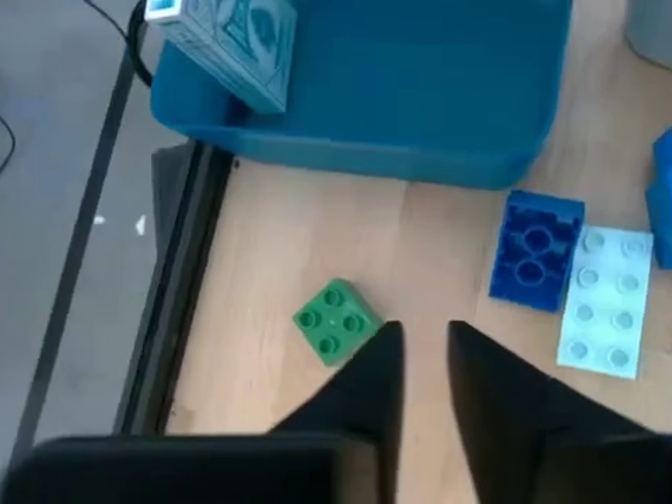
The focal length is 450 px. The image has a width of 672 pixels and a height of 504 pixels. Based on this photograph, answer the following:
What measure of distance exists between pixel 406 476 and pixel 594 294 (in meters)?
0.12

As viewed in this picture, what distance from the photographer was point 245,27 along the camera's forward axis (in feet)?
0.77

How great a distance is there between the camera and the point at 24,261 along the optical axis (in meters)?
1.60

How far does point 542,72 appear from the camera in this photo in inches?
8.76

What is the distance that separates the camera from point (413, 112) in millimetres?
246

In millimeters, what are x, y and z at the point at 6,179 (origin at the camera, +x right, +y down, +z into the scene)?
(-1153, -253, 1701)

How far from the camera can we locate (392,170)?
0.723 ft

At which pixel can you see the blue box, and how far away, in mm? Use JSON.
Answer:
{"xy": [389, 84], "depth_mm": 254}

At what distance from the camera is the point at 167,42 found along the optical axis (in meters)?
0.23

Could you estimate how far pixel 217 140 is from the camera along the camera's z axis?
233 millimetres

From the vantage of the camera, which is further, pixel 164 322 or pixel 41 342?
pixel 41 342

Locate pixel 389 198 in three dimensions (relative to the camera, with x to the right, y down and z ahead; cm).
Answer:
(3.0, -2.9, 24.4)

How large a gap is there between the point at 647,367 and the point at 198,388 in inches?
9.16

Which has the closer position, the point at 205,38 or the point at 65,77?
the point at 205,38

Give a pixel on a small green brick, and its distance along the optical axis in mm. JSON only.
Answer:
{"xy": [338, 321], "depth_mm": 222}

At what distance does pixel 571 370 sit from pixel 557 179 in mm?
91

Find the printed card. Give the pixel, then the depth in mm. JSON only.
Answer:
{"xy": [226, 45], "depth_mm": 221}

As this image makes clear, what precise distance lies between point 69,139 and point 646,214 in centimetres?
179.8

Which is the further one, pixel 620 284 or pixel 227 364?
pixel 227 364

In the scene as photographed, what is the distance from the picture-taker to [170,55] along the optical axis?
229 millimetres
